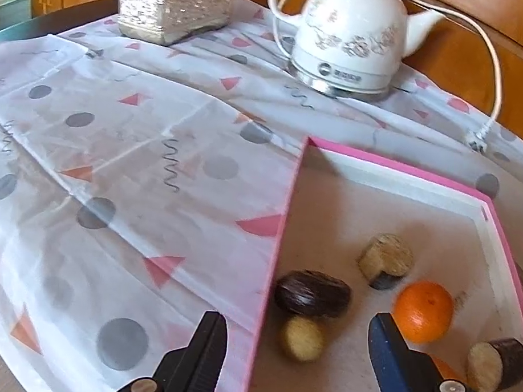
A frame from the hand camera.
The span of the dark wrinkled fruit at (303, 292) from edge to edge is 1 inch.
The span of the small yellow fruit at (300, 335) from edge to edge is 1 inch.
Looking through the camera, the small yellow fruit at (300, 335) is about 7 inches away.
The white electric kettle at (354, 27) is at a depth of 15 inches.
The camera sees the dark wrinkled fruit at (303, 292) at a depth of 7 inches.
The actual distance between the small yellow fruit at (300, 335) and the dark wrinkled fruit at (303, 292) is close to 1 inch.
